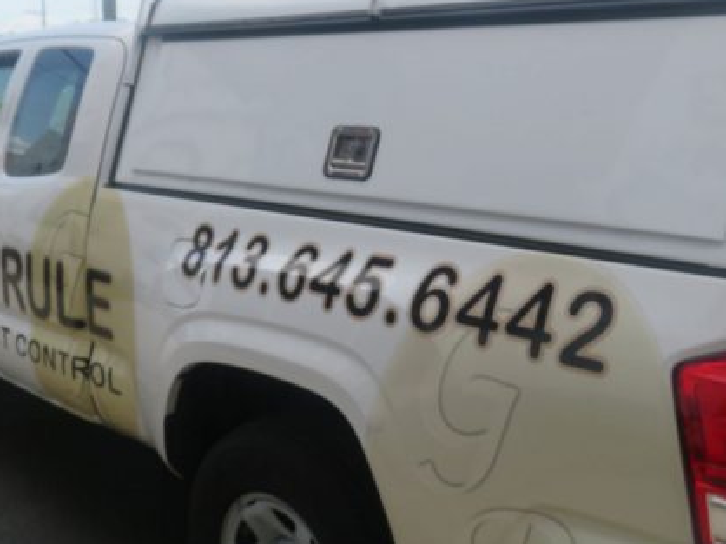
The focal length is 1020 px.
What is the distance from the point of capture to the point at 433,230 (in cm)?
228

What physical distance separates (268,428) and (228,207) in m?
0.61

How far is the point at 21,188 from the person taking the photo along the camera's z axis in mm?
3676

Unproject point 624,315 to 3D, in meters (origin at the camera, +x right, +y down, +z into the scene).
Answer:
(0.49, 0.08, 1.90)

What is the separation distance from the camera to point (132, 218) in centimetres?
312

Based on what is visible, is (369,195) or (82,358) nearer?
(369,195)

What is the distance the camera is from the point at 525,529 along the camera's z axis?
210cm

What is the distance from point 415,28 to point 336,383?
86 centimetres

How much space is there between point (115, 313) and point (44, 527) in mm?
1205

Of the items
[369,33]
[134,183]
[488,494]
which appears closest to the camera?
[488,494]

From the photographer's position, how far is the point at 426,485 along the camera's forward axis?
7.35 feet

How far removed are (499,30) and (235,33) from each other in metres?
0.98

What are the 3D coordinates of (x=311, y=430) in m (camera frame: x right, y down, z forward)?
(-0.13, 0.40, 2.63)

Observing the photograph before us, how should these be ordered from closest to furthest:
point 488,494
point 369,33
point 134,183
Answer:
point 488,494 → point 369,33 → point 134,183

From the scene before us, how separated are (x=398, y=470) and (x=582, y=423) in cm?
50

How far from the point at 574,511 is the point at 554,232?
56 centimetres

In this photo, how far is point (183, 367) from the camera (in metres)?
2.87

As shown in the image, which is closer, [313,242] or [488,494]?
[488,494]

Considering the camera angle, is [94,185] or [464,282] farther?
[94,185]

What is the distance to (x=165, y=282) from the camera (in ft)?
9.61

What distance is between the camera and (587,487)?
6.51 feet

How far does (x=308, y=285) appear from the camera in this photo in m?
2.48

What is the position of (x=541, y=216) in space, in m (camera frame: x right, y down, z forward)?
(0.37, -0.11, 2.09)
